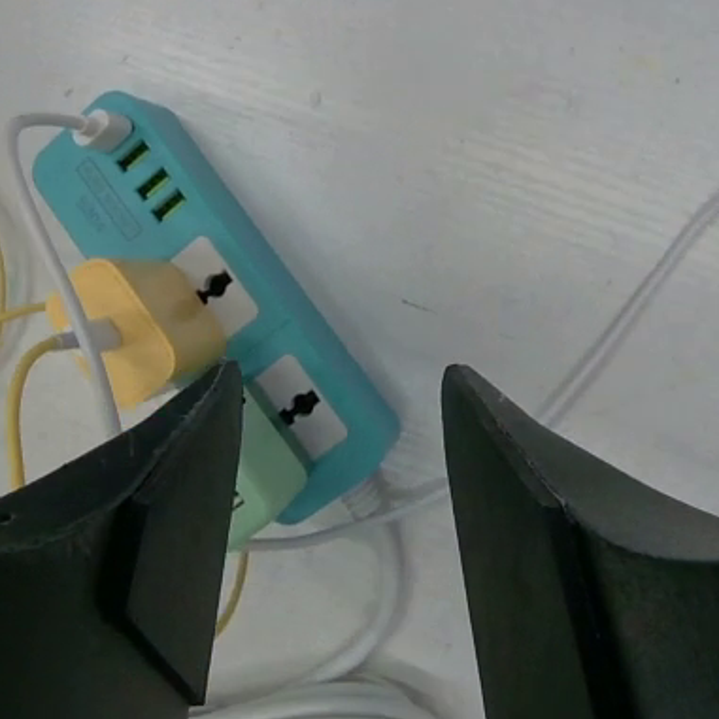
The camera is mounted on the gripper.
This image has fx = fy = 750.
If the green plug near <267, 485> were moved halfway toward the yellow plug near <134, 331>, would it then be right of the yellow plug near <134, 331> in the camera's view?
yes

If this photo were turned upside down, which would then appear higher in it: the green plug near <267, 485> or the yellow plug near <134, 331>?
the green plug

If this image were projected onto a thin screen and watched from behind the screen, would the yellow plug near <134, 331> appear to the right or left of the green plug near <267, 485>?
right

